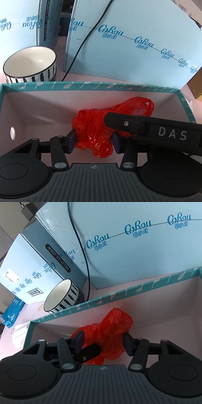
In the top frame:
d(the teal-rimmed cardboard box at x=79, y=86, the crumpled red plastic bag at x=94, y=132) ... 0.062 m
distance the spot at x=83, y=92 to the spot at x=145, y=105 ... 0.086 m
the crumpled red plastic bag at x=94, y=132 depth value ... 0.148 m
